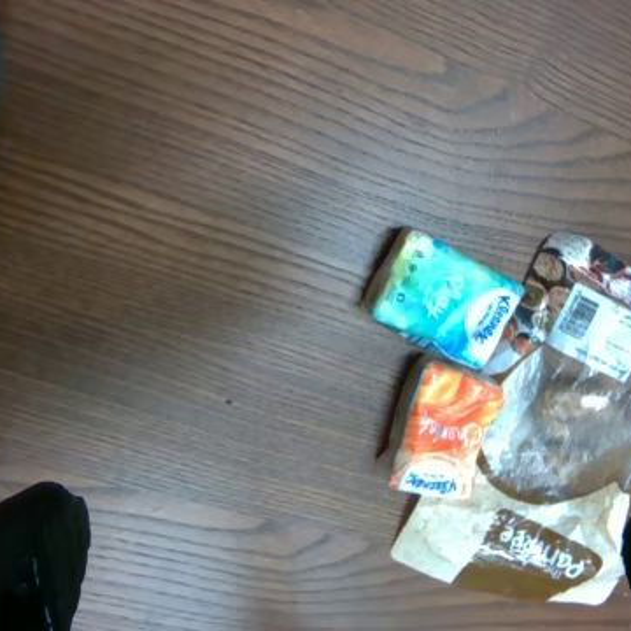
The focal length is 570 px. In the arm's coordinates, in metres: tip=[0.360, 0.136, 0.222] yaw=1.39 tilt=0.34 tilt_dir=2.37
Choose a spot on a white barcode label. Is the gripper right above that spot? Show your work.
White barcode label: at (600, 333)
Going straight down, the gripper lands at: (270, 308)
Error right in the image ≈ 0.185 m
Error up in the image ≈ -0.015 m
Image right, in the arm's axes = (cos(yaw), sin(yaw)) = (cos(1.39), sin(1.39)) = (0.180, 0.984)
Image up, in the arm's axes = (-sin(yaw), cos(yaw)) = (-0.984, 0.180)
Move = error right × image right + error up × image up = 0.185 × (0.180, 0.984) + (-0.015) × (-0.984, 0.180) = (0.048, 0.179) m
Goal = tip + move = (0.360, 0.136) + (0.048, 0.179) = (0.408, 0.315) m
Distance to move = √(0.048² + 0.179²) = 0.185 m
Lined up (within 0.02 m)? 0.185 ≥ 0.02, so no
